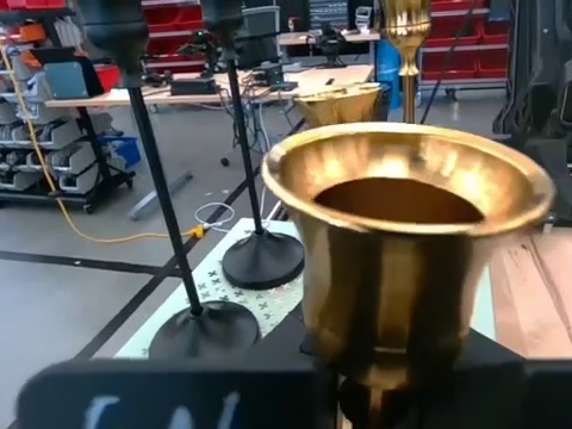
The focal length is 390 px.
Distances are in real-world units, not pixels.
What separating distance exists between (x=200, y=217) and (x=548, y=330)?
2344 mm

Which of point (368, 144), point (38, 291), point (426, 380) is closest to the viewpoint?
point (426, 380)

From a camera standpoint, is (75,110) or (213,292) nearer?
(213,292)

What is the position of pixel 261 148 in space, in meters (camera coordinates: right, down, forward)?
(-0.195, -0.553, 3.279)

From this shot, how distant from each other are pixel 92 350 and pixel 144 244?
79.3cm

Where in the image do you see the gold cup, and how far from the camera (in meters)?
[408,238], 0.049 meters

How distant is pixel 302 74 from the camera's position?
7.328ft

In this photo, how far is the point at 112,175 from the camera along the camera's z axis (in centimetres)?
296.6

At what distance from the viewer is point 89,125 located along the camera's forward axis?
2.735 m

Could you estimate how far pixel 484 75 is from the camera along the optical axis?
373.1 cm

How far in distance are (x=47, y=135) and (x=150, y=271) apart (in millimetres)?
1211

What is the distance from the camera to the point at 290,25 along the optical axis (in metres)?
4.480

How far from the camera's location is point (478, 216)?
77 millimetres

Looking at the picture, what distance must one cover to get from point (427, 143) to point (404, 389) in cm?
5.2

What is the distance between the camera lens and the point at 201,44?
253.7 centimetres

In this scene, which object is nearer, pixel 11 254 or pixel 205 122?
pixel 11 254

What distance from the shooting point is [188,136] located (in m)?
4.066

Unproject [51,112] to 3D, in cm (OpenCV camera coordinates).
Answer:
(-144.8, -63.4, 254.4)
